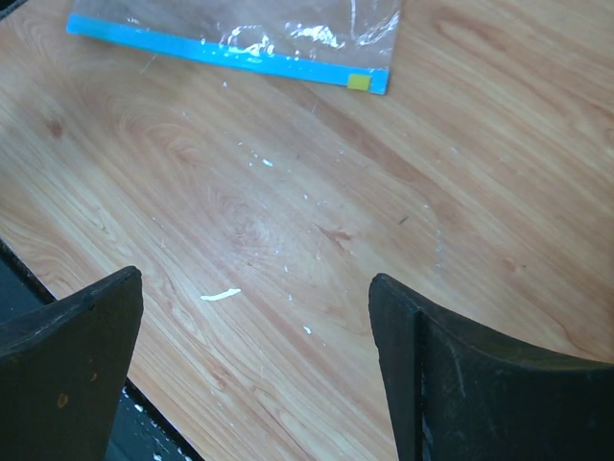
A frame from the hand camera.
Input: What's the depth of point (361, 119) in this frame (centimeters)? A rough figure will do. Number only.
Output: 29
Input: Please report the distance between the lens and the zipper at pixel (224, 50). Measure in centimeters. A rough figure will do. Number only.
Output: 31
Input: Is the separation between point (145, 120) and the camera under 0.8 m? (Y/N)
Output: Y
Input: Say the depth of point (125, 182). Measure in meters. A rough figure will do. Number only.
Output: 0.33
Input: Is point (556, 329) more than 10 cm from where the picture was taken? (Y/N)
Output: Y
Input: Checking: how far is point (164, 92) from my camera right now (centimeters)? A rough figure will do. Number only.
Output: 32
